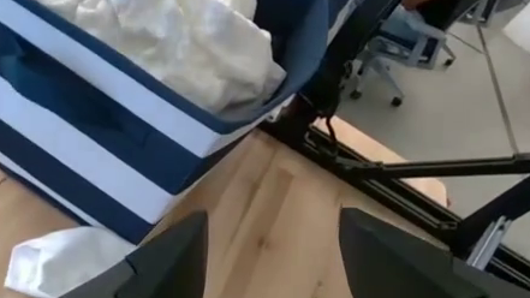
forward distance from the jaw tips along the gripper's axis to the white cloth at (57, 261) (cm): 24.1
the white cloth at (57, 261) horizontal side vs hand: left
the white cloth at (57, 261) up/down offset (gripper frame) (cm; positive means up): -18.0
